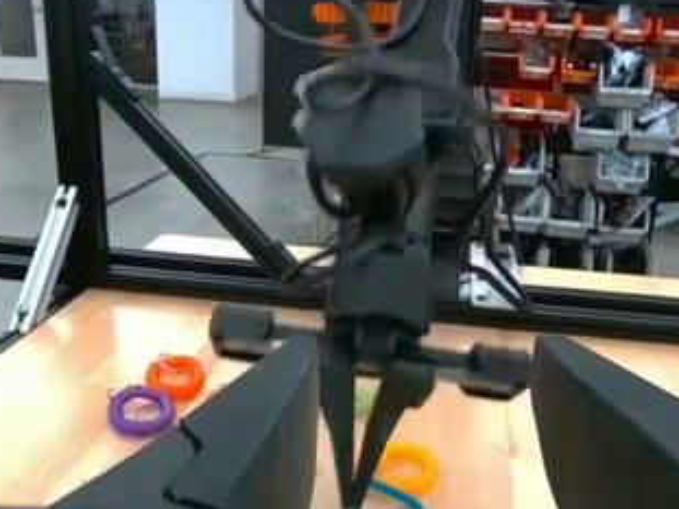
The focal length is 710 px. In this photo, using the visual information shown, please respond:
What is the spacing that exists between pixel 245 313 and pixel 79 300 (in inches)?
15.15

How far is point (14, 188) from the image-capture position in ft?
11.024

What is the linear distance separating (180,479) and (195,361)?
1.767 feet

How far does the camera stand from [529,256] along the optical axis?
2319 mm

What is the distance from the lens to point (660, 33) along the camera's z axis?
2.023 m

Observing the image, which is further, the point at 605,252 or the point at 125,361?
the point at 605,252

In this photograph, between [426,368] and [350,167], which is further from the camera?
[426,368]

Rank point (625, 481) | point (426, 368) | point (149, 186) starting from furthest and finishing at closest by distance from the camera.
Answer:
point (149, 186)
point (426, 368)
point (625, 481)

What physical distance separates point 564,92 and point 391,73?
1968mm

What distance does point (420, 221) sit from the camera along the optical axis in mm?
403

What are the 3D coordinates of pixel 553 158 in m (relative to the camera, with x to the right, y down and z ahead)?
(0.690, -0.309, 2.253)

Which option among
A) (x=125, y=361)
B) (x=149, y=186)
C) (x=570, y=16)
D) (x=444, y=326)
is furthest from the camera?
(x=149, y=186)

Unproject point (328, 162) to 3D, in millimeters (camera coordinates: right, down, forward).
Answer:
(-5, -46, 356)

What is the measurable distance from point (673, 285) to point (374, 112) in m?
0.548

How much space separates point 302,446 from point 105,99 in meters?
0.664

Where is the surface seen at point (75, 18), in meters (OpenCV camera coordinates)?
(-0.243, -0.217, 0.650)

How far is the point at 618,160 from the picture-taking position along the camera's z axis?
2.135 m

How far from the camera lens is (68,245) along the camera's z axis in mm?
723

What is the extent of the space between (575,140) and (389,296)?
196.2cm

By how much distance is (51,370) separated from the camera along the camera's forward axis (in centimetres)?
58.2

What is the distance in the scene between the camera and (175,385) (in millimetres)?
551

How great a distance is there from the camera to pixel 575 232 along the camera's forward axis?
2.225 m

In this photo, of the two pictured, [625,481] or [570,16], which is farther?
[570,16]
